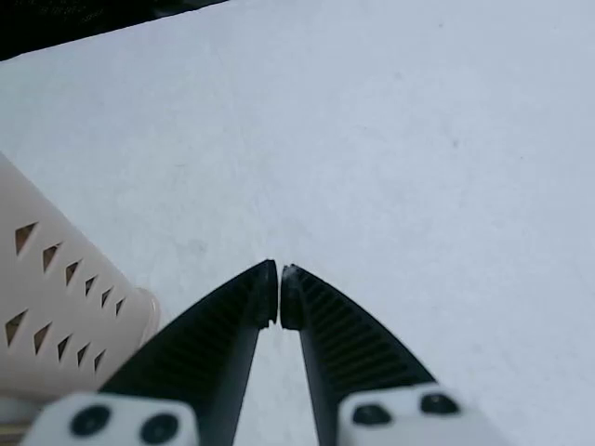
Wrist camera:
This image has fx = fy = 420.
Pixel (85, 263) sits 0.179 metres from the camera.
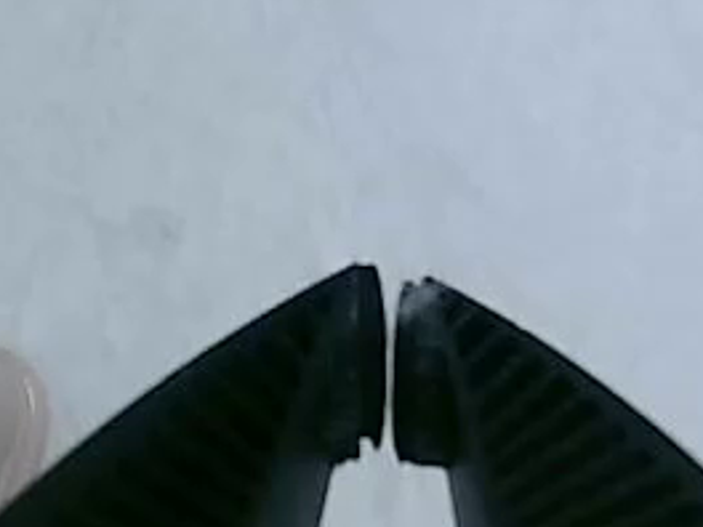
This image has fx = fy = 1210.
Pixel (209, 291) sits 0.277 metres from the camera.
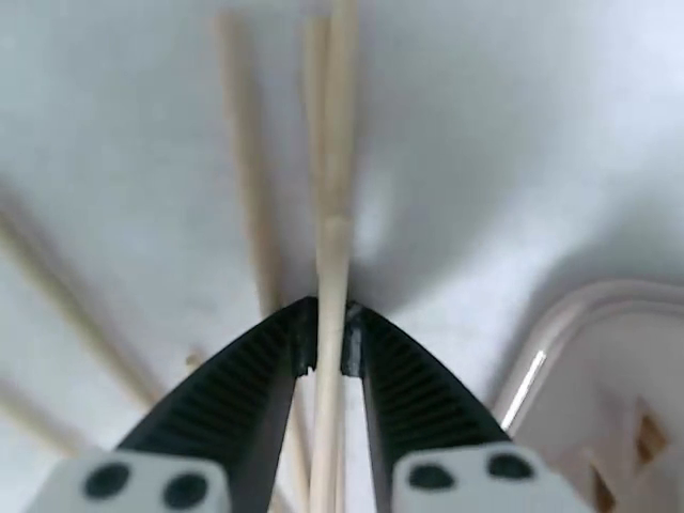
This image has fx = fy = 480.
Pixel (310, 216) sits 0.117 metres from the camera.
